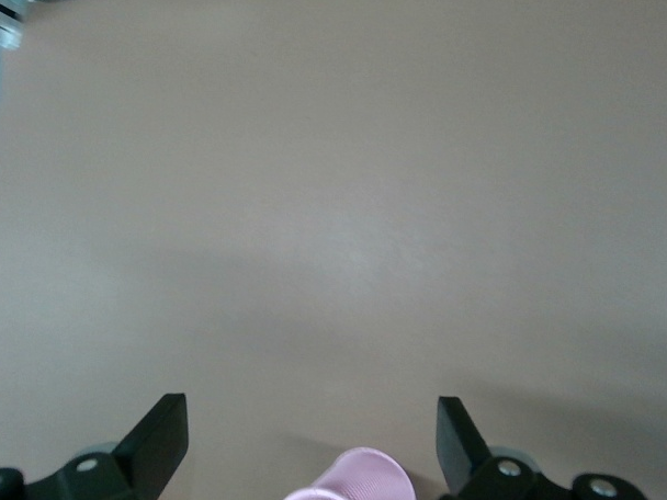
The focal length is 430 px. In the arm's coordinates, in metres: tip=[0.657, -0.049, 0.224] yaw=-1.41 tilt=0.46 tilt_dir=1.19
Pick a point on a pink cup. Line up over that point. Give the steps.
Pink cup: at (365, 486)
Spot straight below the gripper: (428, 364)
Error right in the image: about -0.039 m
Error up in the image: about -0.086 m
Image right, in the arm's axes = (cos(yaw), sin(yaw)) = (cos(-1.41), sin(-1.41)) = (0.160, -0.987)
Image up, in the arm's axes = (-sin(yaw), cos(yaw)) = (0.987, 0.160)
Move = error right * image right + error up * image up = -0.039 * (0.160, -0.987) + (-0.086) * (0.987, 0.160) = (-0.091, 0.025) m
Target = tip + move = (0.657, -0.049) + (-0.091, 0.025) = (0.566, -0.024) m
Length of the move = sqrt((-0.091)^2 + 0.025^2) = 0.094 m
Lined up before the move (within 0.02 m)? 0.094 >= 0.02, so no
